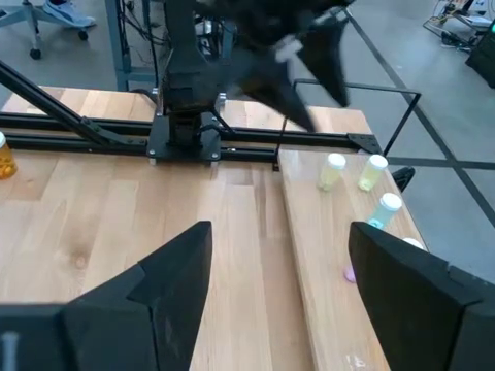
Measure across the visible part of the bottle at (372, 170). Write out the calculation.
Physical span ~ 6.4 cm
Opposite edges: (361, 188), (382, 155)
Span in the image = sqrt((382 - 361)**2 + (188 - 155)**2) = 39 px
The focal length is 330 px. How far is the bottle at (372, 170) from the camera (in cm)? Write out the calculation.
Distance = focal length * physical span / span in the image = 330 * 6.4 / 39 = 54.2 cm
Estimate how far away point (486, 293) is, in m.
0.061
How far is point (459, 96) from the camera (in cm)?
266.6
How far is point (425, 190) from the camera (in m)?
1.834
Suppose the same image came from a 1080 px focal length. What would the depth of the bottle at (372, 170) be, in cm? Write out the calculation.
Distance = focal length * physical span / span in the image = 1080 * 6.4 / 39 = 177.2 cm
